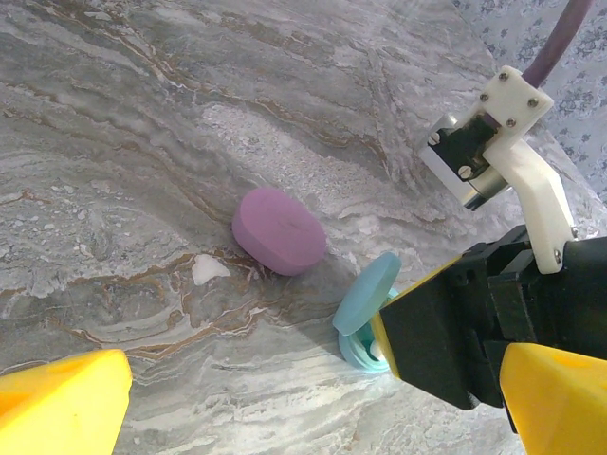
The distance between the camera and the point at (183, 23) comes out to 11.8 inches.
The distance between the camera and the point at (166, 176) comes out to 9.1 inches.
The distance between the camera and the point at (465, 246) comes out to 13.3 inches.
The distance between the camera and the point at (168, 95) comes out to 10.3 inches.
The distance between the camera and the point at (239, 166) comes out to 10.3 inches.
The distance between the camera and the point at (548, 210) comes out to 5.5 inches.
